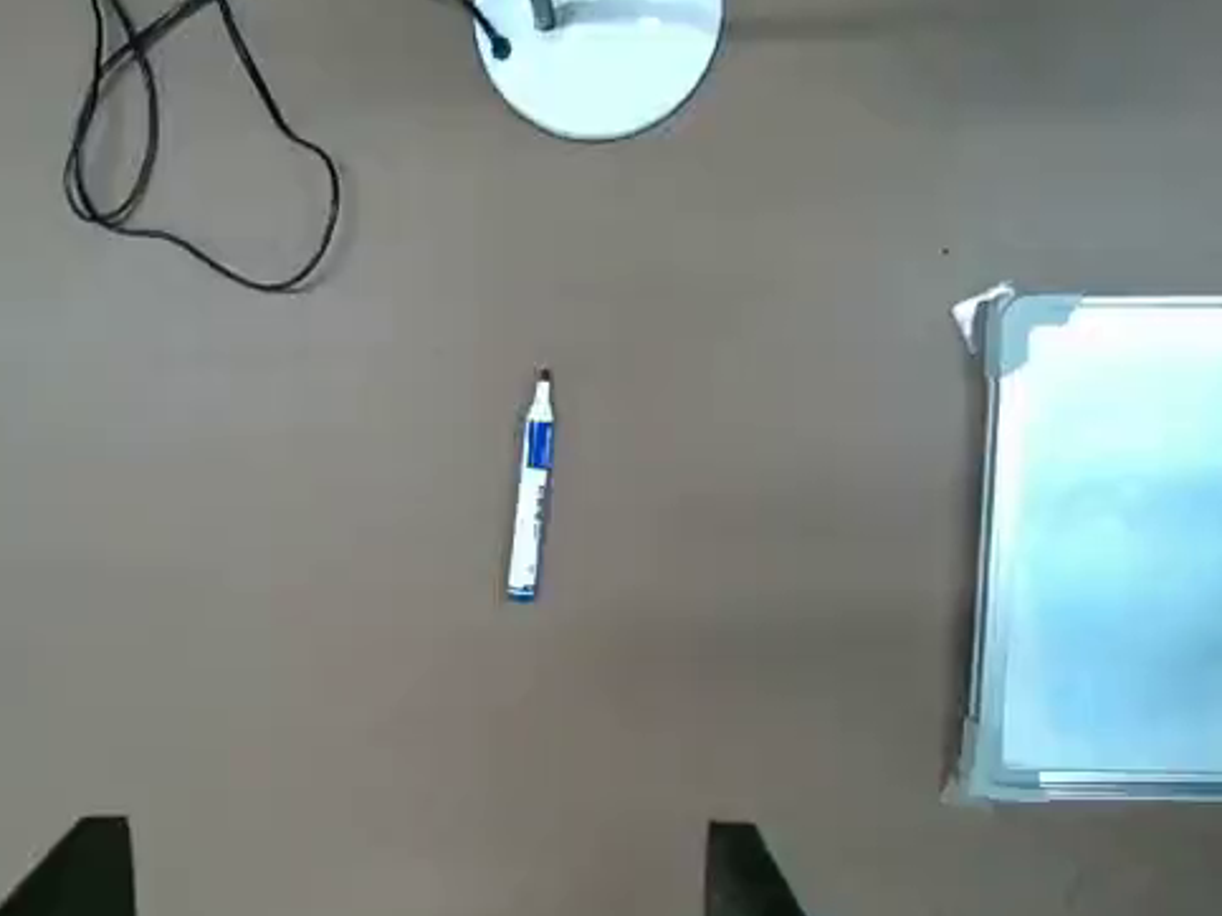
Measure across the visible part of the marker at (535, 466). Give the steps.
Physical span ≈ 13.8 cm
Edges: (520, 601), (546, 369)
Span in pixels = √((546 - 520)² + (601 - 369)²) = 233 px
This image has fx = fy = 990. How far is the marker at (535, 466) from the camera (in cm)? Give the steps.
Distance = focal length × physical span / span in pixels = 990 × 13.8 / 233 = 58.6 cm
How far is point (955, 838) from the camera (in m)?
0.597
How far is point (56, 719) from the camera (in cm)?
61.8
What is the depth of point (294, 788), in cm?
61.4
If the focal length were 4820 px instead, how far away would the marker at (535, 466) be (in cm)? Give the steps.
Distance = focal length × physical span / span in pixels = 4820 × 13.8 / 233 = 285.5 cm
